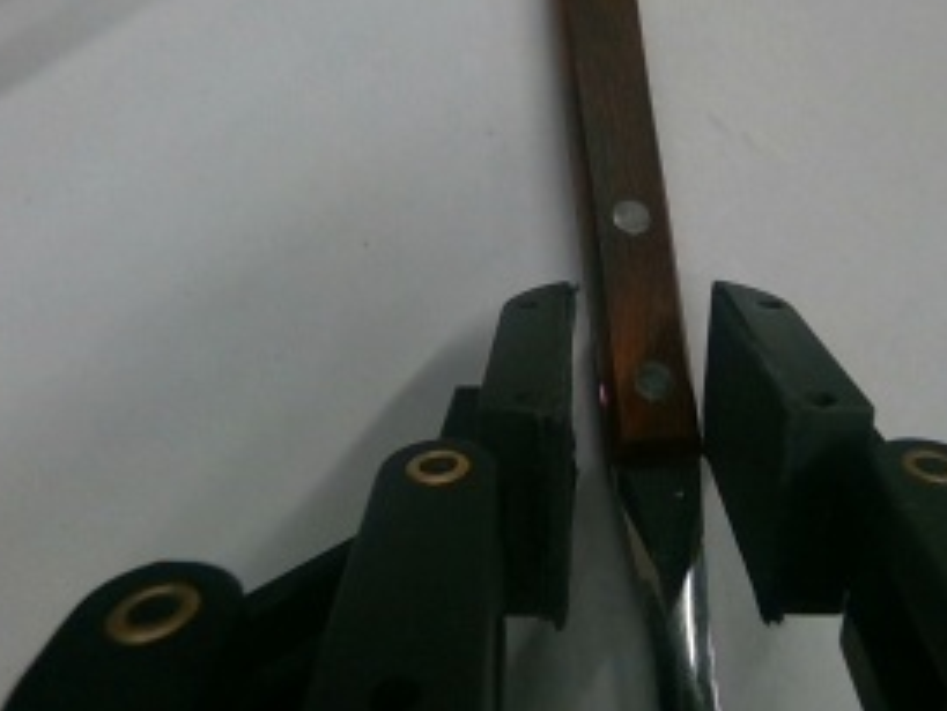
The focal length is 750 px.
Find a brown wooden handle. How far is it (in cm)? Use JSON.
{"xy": [650, 428], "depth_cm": 8.9}
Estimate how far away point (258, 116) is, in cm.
12.7
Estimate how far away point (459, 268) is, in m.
0.120
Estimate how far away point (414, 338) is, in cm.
11.4
